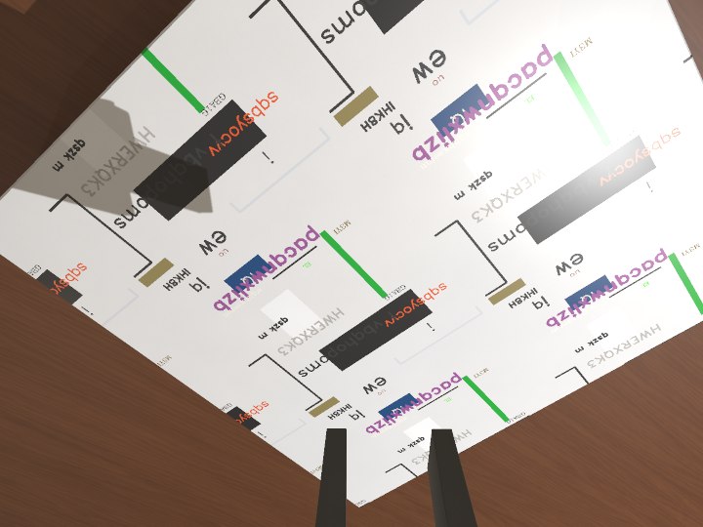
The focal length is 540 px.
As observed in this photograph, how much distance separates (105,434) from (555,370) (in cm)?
28.4

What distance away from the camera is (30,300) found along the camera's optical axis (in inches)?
11.63

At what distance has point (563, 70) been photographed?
19.1cm

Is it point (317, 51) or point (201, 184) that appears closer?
point (317, 51)

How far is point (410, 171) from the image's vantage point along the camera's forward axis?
208mm

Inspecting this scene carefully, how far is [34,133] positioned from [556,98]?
0.744 feet

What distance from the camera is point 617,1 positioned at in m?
0.180

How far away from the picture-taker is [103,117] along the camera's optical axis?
191mm

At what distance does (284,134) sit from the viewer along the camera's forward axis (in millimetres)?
198

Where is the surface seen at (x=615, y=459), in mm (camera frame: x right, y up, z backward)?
(196, -145, -397)

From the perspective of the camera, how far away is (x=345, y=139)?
0.200 meters

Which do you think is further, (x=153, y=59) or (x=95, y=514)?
(x=95, y=514)

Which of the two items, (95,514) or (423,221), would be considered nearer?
(423,221)

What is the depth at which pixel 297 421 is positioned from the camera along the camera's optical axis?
0.912ft

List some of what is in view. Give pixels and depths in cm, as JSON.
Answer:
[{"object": "box", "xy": [382, 213], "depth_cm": 21.7}]

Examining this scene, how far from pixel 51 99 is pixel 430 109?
0.170 meters

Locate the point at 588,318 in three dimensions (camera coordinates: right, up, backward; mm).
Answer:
(111, -26, -252)

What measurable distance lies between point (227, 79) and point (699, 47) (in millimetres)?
212
